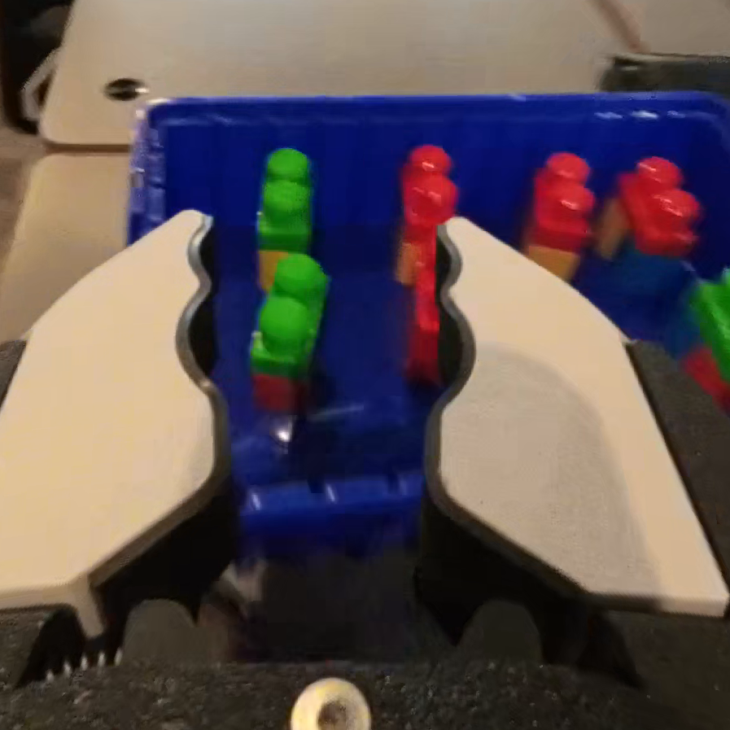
Input: Please compare the spot at pixel x=322, y=500 and the spot at pixel x=274, y=437 and say which is nearer to the camera. Reply in plain English.
Output: Looks like the spot at pixel x=322, y=500.
Input: Given 1.4 inches, is the spot at pixel x=142, y=536 nearer the camera than that? Reply YES or NO.
Output: NO.
Input: depth of the spot at pixel x=196, y=484
Reply in plain English.
Output: Around 2.9 inches.
Input: Compute the depth difference, the spot at pixel x=554, y=142 minus the spot at pixel x=596, y=615. Reply in plain English.
Output: By about 15.5 inches.
Input: What's the straight distance from the spot at pixel x=196, y=484 over to the spot at pixel x=596, y=615? Reply in plain English.
Output: About 1.6 inches, straight-line.
Input: How far does the camera sit from the spot at pixel x=565, y=211? Reply in plain English.
Output: About 16.5 inches from the camera.
